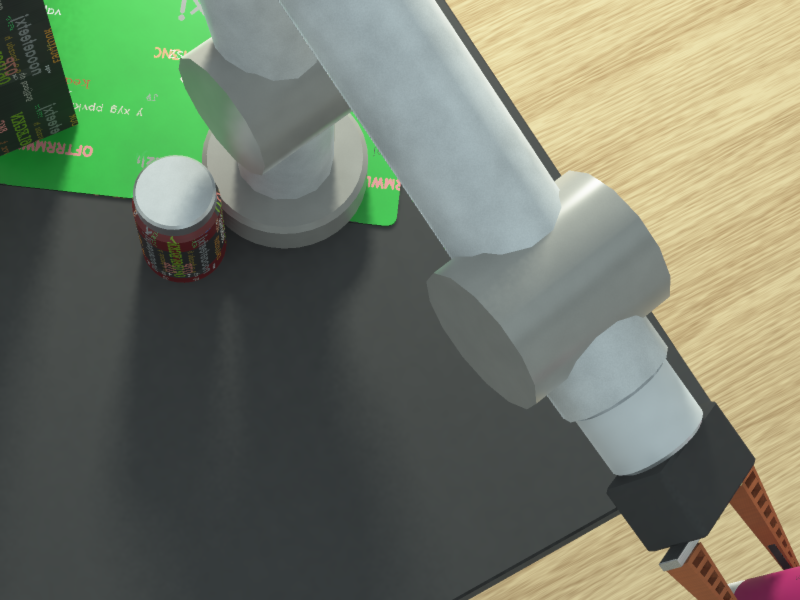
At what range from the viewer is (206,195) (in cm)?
121.3

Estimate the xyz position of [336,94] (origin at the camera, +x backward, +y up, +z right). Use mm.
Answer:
(-1157, 140, -43)

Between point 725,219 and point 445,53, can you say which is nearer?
point 445,53

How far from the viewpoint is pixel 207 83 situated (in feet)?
3.757

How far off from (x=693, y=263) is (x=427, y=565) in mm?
1051

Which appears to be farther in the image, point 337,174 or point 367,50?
point 337,174

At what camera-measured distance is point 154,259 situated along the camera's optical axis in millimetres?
1262

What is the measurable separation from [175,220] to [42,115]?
0.173 m

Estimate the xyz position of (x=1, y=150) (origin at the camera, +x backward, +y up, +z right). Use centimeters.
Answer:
(-131.9, 11.6, -31.0)

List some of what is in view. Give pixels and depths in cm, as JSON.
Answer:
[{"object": "jar", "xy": [179, 218], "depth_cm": 120.5}]

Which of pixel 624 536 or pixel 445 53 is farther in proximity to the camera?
pixel 624 536

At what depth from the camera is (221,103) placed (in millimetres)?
1147

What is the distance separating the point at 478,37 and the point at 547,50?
0.311ft

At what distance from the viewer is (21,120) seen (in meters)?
1.294

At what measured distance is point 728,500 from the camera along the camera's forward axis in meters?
1.000

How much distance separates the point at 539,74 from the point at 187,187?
1.135m

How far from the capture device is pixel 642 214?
7.227ft

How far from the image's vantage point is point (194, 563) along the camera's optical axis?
121.3cm
